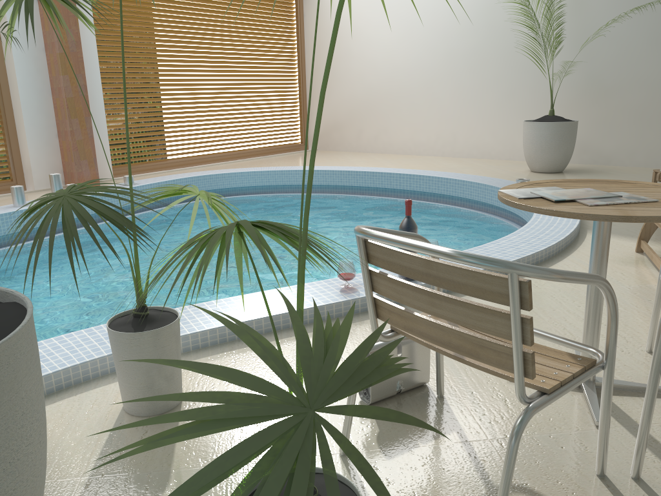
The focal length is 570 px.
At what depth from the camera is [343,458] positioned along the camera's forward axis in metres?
1.74

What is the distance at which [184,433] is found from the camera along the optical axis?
0.67 metres

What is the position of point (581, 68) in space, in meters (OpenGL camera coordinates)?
(3.41, 2.43, -7.76)

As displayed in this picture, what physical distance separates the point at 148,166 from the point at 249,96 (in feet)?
8.30

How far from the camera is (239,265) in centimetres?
135

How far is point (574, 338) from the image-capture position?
2532mm

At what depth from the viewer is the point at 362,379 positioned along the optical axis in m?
0.74

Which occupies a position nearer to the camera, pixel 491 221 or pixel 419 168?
pixel 491 221

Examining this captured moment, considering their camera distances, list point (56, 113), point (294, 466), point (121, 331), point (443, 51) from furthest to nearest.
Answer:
point (443, 51) > point (56, 113) > point (121, 331) > point (294, 466)

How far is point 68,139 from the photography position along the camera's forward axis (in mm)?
6875

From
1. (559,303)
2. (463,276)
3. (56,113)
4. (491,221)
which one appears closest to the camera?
(463,276)

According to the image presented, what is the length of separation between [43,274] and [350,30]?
716 cm

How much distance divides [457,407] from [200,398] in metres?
1.49

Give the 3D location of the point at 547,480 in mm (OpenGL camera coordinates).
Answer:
(615, -659, -1626)

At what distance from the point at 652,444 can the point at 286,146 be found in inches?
367

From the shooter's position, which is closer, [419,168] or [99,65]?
[99,65]

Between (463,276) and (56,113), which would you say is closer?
(463,276)

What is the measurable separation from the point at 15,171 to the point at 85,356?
5.56 metres

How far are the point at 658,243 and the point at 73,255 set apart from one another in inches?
184

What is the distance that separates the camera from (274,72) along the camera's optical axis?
1044cm

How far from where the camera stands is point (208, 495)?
1603mm

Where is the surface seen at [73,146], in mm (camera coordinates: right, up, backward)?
(-3094, 1215, -6885)

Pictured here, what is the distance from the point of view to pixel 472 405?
2016 millimetres
